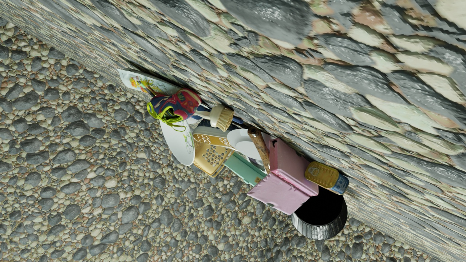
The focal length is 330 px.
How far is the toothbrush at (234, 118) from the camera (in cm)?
94.2
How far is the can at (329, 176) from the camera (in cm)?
86.5
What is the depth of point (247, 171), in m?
1.112
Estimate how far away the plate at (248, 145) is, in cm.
94.4
